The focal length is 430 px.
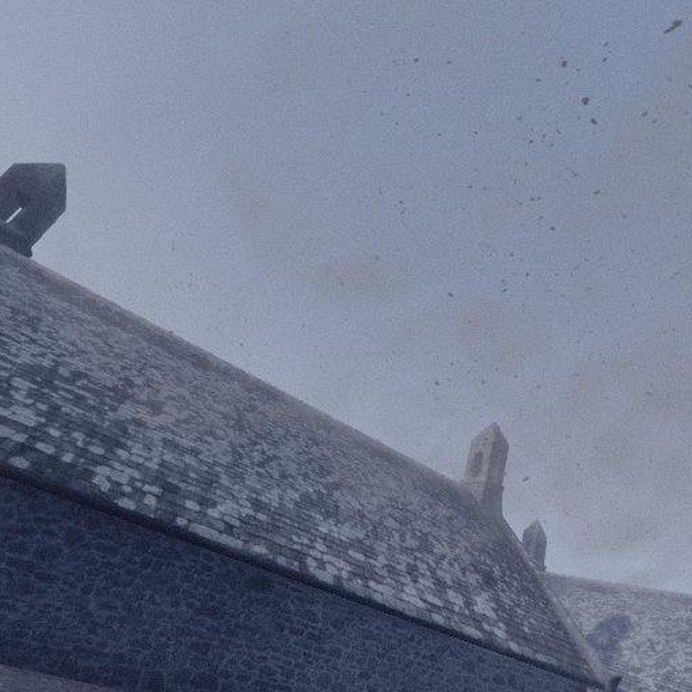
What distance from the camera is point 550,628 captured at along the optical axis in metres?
14.2

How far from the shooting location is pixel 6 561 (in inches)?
315

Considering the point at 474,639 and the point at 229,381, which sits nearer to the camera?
the point at 474,639

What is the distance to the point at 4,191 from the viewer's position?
1608 centimetres

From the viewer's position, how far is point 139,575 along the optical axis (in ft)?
28.8

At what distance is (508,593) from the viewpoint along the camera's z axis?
14.6 m

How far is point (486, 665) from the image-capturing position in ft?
38.2

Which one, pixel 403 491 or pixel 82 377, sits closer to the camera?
pixel 82 377

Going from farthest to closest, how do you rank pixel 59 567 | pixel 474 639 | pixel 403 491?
pixel 403 491
pixel 474 639
pixel 59 567

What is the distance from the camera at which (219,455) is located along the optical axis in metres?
12.1

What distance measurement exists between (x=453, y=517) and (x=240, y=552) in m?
10.6

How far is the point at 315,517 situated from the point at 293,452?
289cm

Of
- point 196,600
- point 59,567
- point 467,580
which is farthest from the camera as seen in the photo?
point 467,580

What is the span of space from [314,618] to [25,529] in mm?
6261

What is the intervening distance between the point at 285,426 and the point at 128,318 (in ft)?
22.7

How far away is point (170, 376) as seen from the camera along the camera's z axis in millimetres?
14558

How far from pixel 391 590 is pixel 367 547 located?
1.40 meters

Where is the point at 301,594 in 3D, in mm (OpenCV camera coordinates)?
(-1017, 5955, 10038)

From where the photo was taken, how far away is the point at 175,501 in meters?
9.83

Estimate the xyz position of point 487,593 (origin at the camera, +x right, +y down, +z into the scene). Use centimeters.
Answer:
(481, 841, 1389)

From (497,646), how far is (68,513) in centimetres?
1157

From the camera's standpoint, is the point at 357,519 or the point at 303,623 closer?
the point at 303,623

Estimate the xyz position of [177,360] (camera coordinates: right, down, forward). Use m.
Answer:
(-5.96, 0.61, 15.90)
